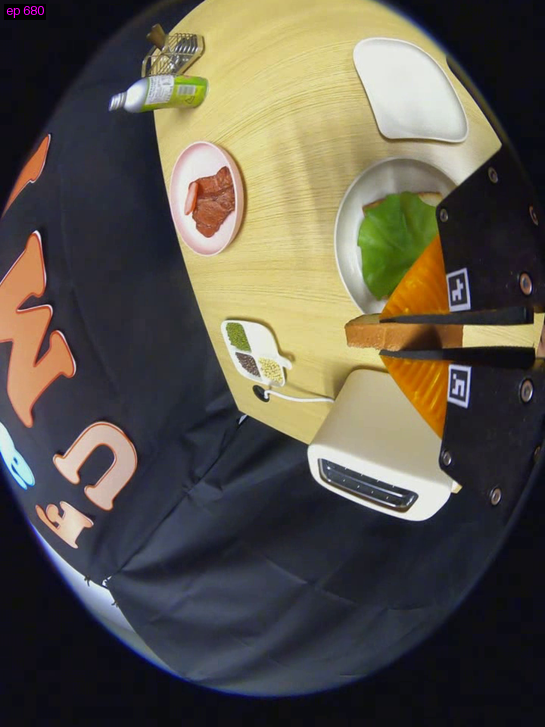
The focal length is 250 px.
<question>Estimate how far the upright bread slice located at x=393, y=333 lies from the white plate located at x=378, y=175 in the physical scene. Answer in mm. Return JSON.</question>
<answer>{"value_mm": 171}</answer>
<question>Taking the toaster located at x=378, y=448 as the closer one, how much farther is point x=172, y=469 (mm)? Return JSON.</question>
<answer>{"value_mm": 560}</answer>
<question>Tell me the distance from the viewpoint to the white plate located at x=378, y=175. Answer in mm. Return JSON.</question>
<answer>{"value_mm": 163}</answer>
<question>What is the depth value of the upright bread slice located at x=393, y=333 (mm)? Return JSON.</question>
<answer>{"value_mm": 117}</answer>
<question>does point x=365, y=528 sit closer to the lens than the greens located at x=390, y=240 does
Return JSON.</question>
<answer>{"value": false}</answer>
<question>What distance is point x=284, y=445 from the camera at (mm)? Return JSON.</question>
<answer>{"value_mm": 972}</answer>
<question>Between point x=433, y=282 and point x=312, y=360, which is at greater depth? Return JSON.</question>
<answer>{"value": "point x=312, y=360"}</answer>
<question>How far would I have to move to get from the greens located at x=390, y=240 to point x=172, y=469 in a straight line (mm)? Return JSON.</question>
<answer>{"value_mm": 964}</answer>
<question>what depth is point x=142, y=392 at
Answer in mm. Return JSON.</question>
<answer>{"value_mm": 608}</answer>
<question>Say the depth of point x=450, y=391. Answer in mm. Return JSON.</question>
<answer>{"value_mm": 63}</answer>
